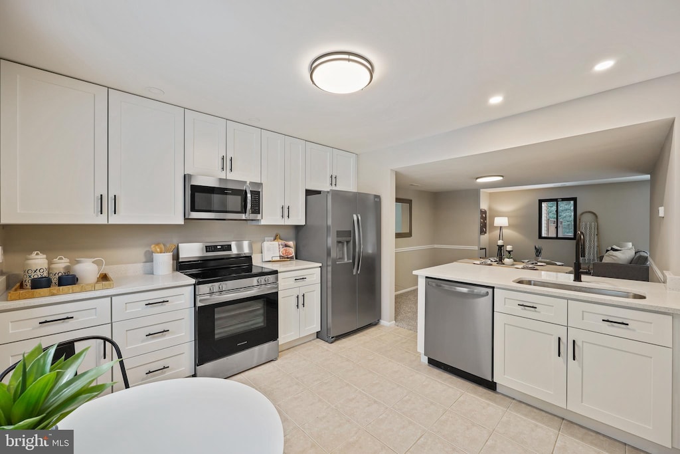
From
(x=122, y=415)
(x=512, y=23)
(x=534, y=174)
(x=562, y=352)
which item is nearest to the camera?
(x=122, y=415)

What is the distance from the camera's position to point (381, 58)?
1.91 metres

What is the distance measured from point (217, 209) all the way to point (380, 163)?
2.25 m

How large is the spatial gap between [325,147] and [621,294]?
3250 mm

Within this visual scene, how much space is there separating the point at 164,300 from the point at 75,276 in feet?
1.96

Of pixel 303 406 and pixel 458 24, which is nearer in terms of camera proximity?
pixel 458 24

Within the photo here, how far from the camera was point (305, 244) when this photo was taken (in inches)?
148

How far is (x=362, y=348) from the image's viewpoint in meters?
3.27

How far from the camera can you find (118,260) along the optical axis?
104 inches

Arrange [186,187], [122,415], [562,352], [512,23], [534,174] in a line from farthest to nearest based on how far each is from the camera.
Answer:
[534,174], [186,187], [562,352], [512,23], [122,415]

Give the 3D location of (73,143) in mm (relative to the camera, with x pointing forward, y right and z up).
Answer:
(2174, -1986, 623)

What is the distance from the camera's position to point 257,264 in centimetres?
346

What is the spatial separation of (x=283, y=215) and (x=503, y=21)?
2.62 meters

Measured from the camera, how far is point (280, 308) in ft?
10.2

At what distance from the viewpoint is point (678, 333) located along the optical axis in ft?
5.49

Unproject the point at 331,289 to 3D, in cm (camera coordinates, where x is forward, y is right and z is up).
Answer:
(343, -11, -73)

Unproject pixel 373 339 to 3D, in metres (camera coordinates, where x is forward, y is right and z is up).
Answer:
(3.53, 0.41, -1.36)

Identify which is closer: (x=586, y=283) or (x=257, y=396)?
(x=257, y=396)

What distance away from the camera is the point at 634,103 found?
7.15 ft

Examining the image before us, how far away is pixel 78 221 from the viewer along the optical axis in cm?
221

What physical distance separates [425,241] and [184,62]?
5.89 m

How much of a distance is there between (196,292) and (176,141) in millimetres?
1371

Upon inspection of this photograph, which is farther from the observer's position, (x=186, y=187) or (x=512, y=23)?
(x=186, y=187)
